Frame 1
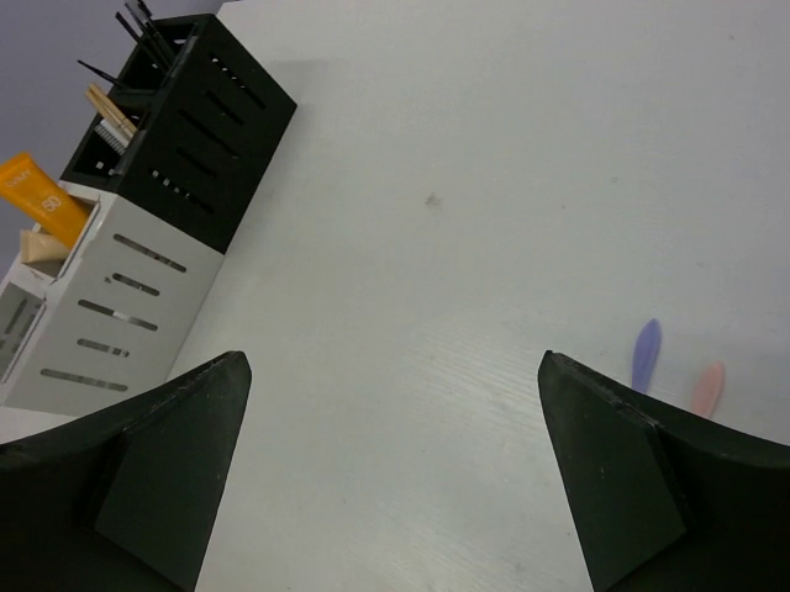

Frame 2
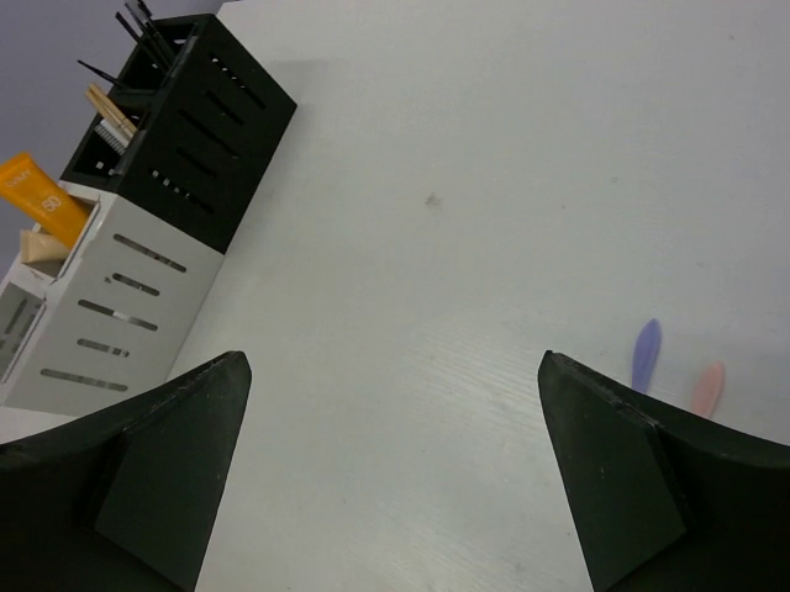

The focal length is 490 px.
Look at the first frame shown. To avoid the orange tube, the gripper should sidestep right.
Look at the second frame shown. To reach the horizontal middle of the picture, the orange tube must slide right.
